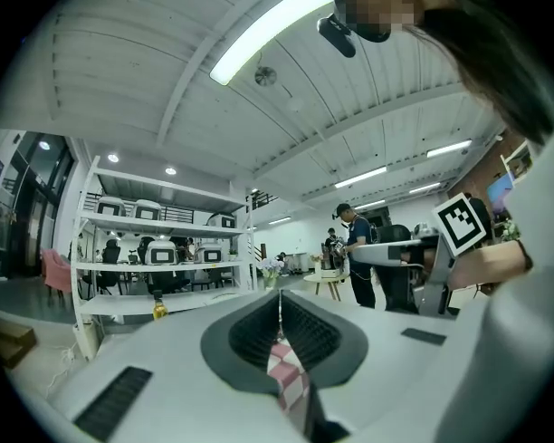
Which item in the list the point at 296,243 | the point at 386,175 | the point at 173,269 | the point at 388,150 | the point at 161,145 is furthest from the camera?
the point at 296,243

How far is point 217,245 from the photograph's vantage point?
167.4 centimetres

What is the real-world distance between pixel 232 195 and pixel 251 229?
940 millimetres

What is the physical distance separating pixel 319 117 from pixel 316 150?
72.4 cm

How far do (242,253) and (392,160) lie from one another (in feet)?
12.954

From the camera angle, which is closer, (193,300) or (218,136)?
(193,300)

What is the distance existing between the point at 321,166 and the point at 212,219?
98.03 inches

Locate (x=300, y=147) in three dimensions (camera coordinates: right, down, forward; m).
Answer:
(0.411, -1.290, 2.183)

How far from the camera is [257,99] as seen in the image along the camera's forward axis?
1.376m

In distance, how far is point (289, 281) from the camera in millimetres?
3705

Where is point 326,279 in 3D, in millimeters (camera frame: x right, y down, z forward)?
(577, 680, 1473)

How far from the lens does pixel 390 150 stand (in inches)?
89.13

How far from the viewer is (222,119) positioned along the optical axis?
5.201 feet

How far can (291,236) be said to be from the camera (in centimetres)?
502.2

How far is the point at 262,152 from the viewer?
7.815 ft

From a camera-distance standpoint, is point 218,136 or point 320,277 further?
point 218,136

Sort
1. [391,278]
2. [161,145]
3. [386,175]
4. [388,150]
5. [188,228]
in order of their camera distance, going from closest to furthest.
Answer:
[391,278] < [188,228] < [161,145] < [388,150] < [386,175]

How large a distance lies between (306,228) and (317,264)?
3393mm

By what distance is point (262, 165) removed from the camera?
2.755 meters

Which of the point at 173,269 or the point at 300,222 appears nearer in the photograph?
the point at 173,269

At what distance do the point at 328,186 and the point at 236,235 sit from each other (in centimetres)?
301.4

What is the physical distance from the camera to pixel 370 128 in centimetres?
178.6

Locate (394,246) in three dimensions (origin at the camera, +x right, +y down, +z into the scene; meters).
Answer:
(0.147, 0.031, 0.138)
